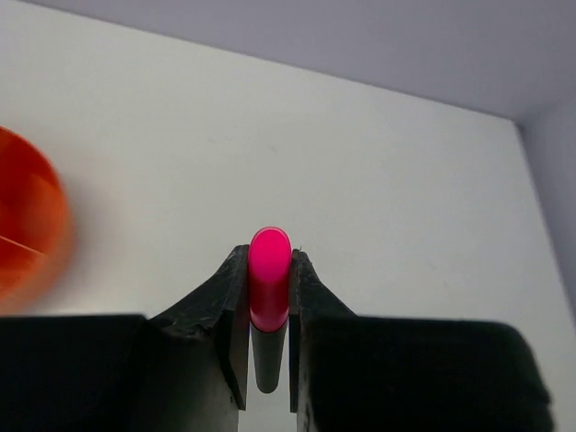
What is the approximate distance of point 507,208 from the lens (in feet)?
2.080

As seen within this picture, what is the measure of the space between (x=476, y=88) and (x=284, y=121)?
38.4 cm

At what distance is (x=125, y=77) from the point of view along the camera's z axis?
42.9cm

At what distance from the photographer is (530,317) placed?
569 mm

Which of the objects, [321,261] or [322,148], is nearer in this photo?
[321,261]

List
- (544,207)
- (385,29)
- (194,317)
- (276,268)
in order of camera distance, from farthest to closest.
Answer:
(544,207) → (385,29) → (276,268) → (194,317)

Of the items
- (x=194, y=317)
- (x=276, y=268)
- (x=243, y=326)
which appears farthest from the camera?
(x=276, y=268)

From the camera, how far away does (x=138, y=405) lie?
4.1cm

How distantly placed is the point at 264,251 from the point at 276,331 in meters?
0.036

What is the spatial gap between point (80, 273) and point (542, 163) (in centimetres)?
79.1

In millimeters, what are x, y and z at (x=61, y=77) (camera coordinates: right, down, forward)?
(-252, -154, 398)

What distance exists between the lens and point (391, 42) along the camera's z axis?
0.525m

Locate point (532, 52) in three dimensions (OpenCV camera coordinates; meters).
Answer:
(0.385, -0.257, 0.567)

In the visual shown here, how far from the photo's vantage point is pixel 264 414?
371 mm

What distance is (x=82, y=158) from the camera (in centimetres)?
38.1

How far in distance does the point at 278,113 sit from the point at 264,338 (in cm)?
40.4

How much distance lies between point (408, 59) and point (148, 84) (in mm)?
386

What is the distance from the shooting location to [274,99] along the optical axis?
0.506 meters

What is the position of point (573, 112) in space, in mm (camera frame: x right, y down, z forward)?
(518, -187, 652)

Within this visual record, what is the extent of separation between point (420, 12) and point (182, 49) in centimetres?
31.9

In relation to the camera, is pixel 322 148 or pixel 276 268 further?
pixel 322 148

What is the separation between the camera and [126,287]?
0.358 metres

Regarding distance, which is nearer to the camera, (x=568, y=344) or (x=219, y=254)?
(x=219, y=254)
